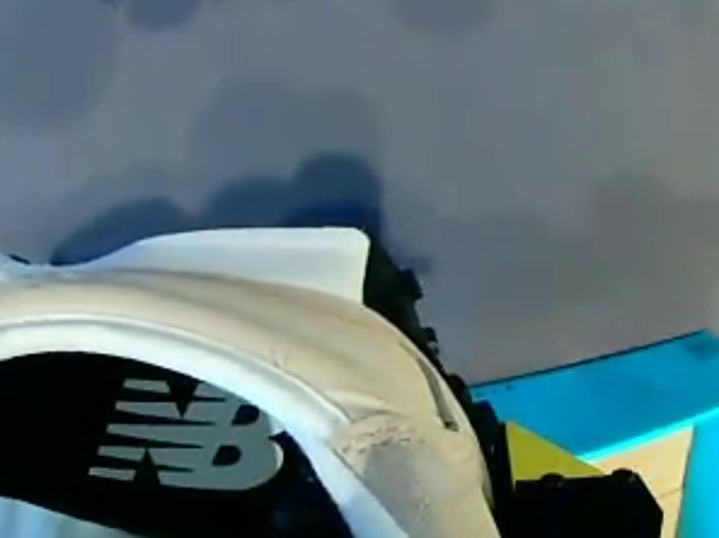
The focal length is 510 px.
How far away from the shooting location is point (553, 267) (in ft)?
1.382

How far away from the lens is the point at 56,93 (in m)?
0.363

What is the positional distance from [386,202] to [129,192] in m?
0.213

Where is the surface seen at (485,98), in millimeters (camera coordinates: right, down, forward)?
(98, -137, 384)

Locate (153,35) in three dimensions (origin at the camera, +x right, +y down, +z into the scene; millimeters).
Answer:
(-175, -180, 358)

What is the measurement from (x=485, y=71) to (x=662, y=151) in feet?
0.613

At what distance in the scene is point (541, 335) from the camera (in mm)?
436

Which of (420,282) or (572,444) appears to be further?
(420,282)

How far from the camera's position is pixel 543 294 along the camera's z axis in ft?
1.400

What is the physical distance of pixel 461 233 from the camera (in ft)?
1.344

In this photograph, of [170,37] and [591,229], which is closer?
[170,37]

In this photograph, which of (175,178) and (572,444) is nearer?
(572,444)

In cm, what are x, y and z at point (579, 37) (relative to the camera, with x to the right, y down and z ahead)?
(18.1, -19.9, 37.3)

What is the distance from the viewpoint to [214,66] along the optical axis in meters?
0.368

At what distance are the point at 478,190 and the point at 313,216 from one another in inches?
5.28

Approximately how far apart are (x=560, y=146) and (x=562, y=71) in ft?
0.214

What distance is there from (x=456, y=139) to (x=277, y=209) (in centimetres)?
15.2

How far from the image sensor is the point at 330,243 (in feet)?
0.472

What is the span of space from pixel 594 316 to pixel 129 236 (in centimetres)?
41.7

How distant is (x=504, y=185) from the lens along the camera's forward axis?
402 millimetres

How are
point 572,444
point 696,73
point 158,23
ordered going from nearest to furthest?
point 572,444
point 158,23
point 696,73

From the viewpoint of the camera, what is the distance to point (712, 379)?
35.5 centimetres

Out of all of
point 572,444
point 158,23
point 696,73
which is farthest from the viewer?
point 696,73
